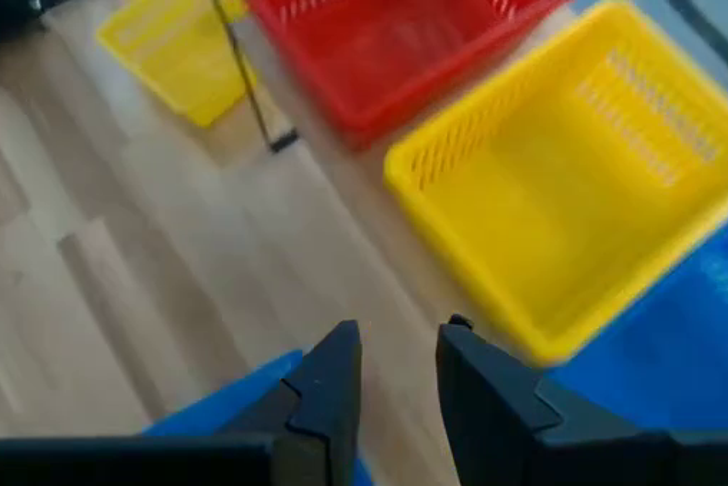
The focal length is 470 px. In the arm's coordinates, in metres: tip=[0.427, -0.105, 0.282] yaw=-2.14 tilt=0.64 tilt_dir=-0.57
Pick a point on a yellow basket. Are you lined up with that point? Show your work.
Yellow basket: at (578, 172)
Where the gripper would land if it went straight down: (364, 378)
Gap right in the picture ≈ 0.117 m
Gap up in the picture ≈ 0.109 m
Picture right, in the arm's axes = (cos(yaw), sin(yaw)) = (cos(-2.14), sin(-2.14)) = (-0.539, -0.842)
Picture up, in the arm's axes = (-sin(yaw), cos(yaw)) = (0.842, -0.539)
Move = gap right × picture right + gap up × picture up = 0.117 × (-0.539, -0.842) + 0.109 × (0.842, -0.539) = (0.029, -0.157) m
Goal = tip + move = (0.427, -0.105) + (0.029, -0.157) = (0.456, -0.262) m
Distance to move = √(0.029² + (-0.157)²) = 0.160 m
Lined up (within 0.02 m)? 0.160 ≥ 0.02, so no
